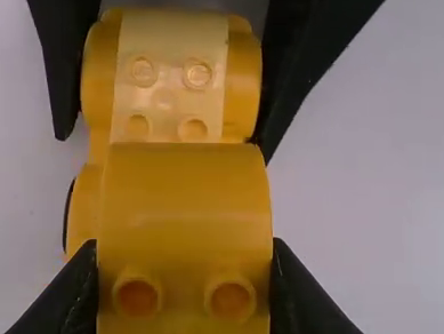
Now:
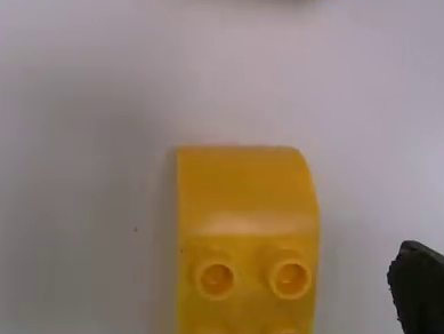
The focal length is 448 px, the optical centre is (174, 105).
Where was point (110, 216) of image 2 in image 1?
out of view
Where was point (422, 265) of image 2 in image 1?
on the gripper
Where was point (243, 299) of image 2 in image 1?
out of view
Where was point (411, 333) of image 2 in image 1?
on the gripper
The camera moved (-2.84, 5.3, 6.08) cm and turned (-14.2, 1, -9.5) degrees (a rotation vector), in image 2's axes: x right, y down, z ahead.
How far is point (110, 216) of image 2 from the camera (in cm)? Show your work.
In image 1: out of view, so can't triangulate
Depth ≈ 11.6 cm
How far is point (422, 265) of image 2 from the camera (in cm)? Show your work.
In image 1: it moves with the camera, so can't triangulate
Depth ≈ 8.4 cm
